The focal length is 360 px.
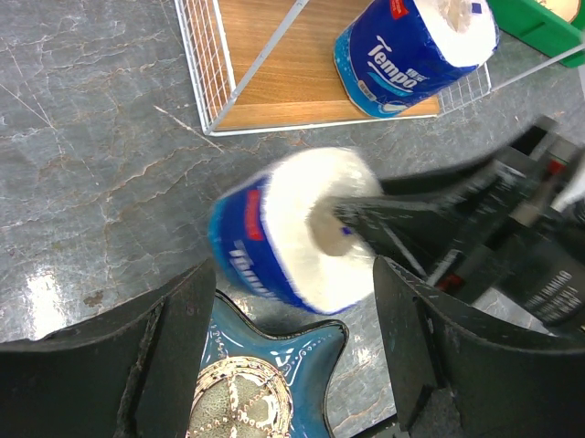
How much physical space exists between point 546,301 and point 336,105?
0.871 ft

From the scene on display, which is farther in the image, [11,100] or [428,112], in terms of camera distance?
[428,112]

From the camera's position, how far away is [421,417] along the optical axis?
9.3cm

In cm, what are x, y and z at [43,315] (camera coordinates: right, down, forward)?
(-17.8, 6.7, 24.8)

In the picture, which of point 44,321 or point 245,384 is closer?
point 44,321

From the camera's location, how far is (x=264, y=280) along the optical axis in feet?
0.772

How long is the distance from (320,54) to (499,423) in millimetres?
368

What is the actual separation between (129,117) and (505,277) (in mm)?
287

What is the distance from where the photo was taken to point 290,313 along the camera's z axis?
1.095 feet

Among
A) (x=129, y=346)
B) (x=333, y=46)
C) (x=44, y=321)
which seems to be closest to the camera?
(x=129, y=346)

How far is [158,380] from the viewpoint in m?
0.088

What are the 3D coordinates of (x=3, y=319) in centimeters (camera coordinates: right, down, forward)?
(-19.7, 6.7, 23.7)

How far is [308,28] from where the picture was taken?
0.364 meters

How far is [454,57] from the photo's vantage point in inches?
11.46

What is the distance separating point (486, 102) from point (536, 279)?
424 millimetres

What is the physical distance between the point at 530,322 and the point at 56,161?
594 mm

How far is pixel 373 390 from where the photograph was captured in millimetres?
367

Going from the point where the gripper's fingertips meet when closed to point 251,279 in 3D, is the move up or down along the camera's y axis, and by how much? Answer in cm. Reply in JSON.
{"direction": "down", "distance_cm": 2.2}

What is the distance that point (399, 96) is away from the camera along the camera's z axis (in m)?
0.341

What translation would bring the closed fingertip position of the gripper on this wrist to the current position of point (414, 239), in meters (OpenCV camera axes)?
(0.070, -0.007, 0.061)

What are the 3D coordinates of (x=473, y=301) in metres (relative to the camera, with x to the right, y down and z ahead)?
(0.092, 0.043, 0.187)

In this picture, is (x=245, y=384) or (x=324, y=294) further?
(x=245, y=384)

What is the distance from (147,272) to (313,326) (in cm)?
14.2

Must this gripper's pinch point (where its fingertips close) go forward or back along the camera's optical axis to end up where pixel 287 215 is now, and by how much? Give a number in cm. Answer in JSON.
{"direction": "forward", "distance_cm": 7.1}

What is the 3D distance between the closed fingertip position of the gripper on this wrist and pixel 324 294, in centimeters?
8.0

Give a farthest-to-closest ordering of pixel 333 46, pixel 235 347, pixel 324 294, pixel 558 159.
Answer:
pixel 333 46
pixel 235 347
pixel 324 294
pixel 558 159

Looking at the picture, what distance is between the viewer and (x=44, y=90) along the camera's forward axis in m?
0.262
